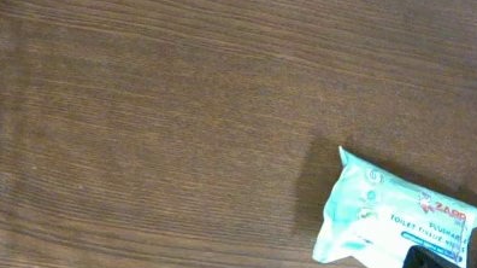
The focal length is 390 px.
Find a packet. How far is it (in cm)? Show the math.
Position in the image: (388, 215)
Edges: (327, 203), (465, 264)
Apparent size = sqrt((465 - 327)^2 + (264 - 203)^2) = 151 px
Real size: about 10.2 cm
Depth = focal length * real size / apparent size = 390 * 10.2 / 151 = 26.3 cm
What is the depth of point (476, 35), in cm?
32.3
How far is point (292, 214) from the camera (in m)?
0.296
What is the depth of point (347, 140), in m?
0.306
